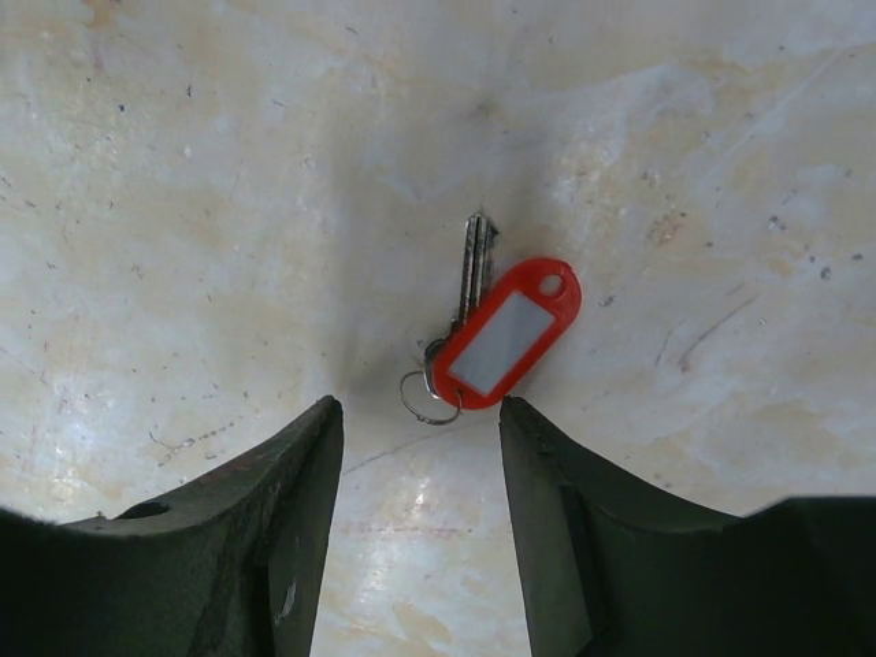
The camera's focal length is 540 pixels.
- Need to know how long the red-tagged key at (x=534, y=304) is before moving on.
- My estimate is 5.0 centimetres.
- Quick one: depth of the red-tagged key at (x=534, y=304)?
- Somewhere near 13.9 centimetres.
